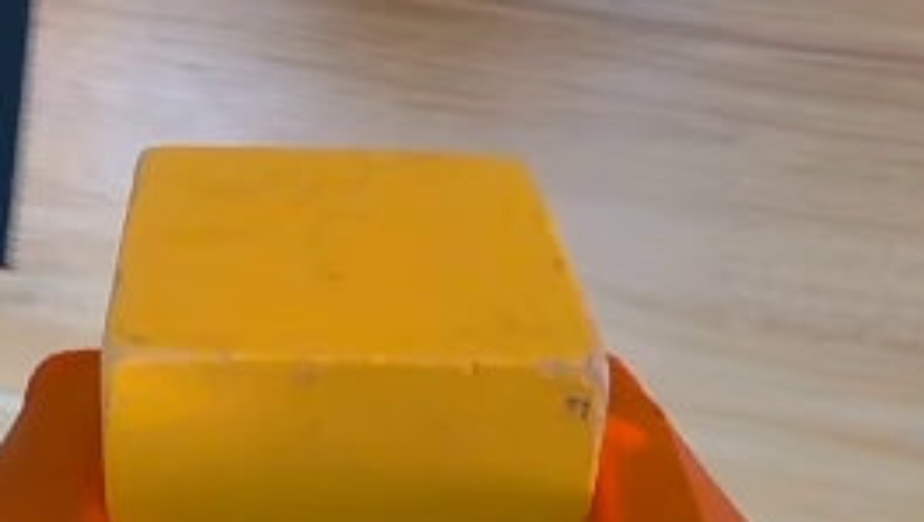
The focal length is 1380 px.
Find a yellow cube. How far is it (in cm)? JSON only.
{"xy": [355, 369], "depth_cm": 10.8}
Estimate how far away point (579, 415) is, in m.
0.110
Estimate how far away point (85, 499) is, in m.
0.116
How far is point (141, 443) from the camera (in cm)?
11.1
